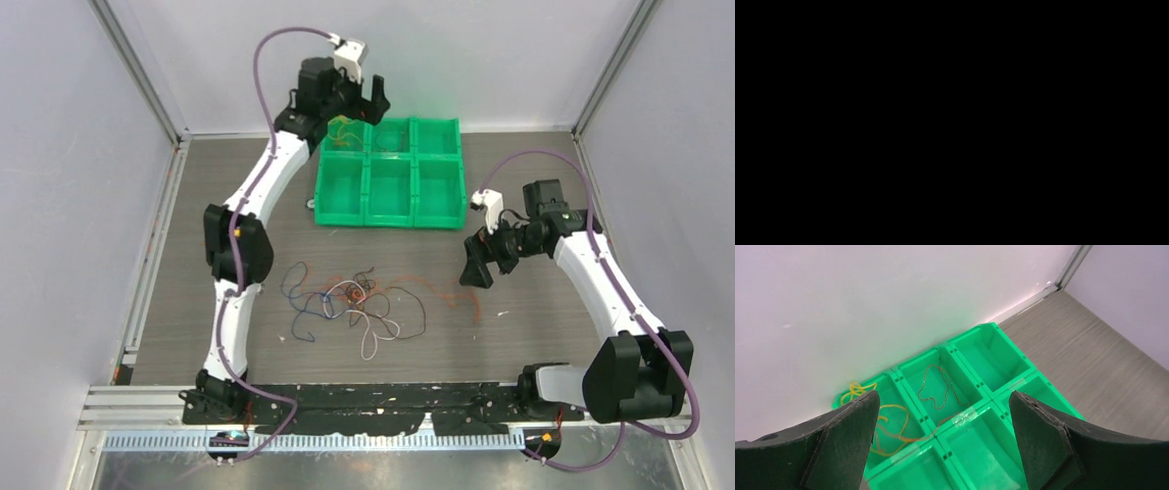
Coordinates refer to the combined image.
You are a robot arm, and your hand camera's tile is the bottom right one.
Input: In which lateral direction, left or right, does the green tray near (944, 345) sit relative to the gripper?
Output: left
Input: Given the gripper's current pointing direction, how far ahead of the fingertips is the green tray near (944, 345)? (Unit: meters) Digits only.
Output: 0.25
